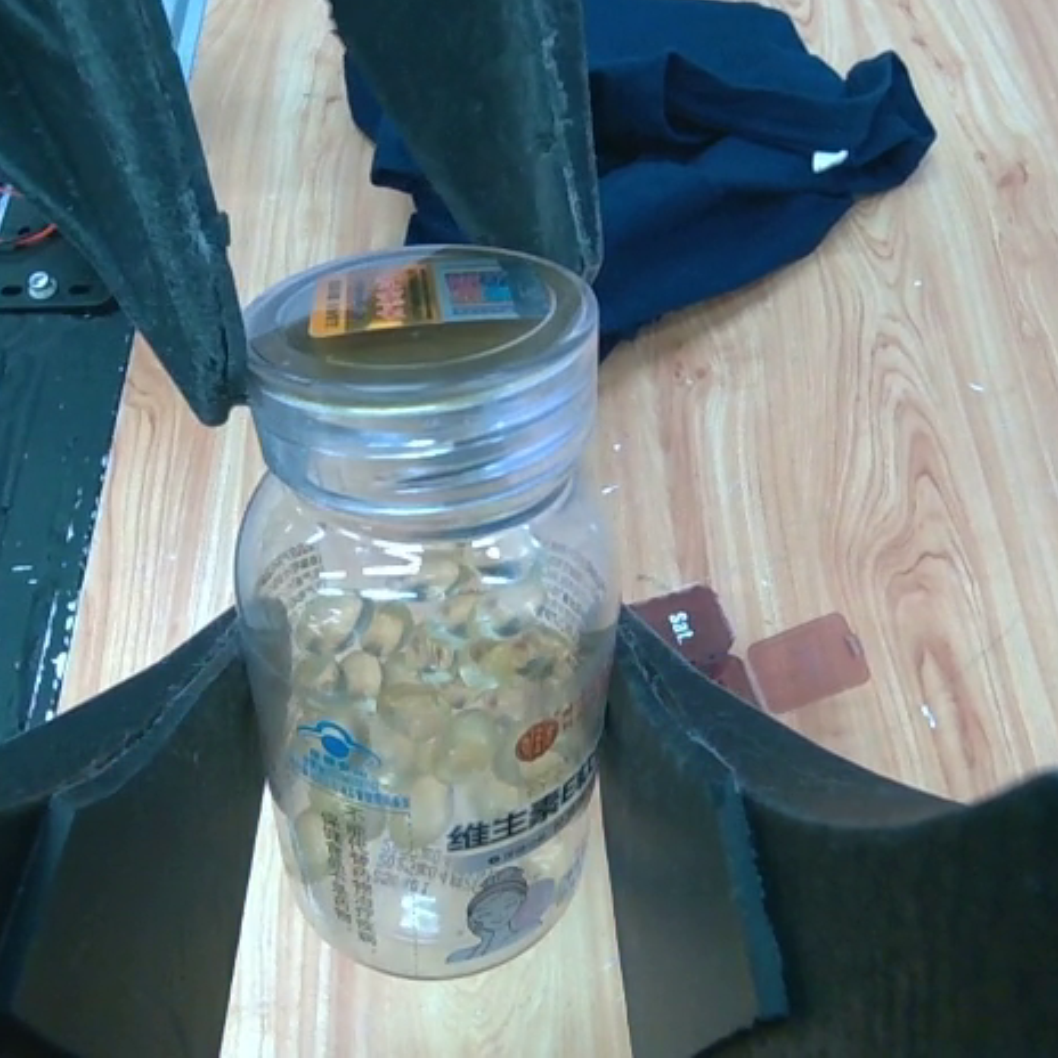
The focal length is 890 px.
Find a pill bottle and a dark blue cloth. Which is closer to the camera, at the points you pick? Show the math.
Pill bottle: at (427, 591), depth ≈ 9.4 cm
Dark blue cloth: at (717, 110), depth ≈ 40.8 cm
Comparison: 9.4 < 40.8
Answer: pill bottle
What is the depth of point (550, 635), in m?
0.101
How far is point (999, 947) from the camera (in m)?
0.038
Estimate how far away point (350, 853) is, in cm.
11.3
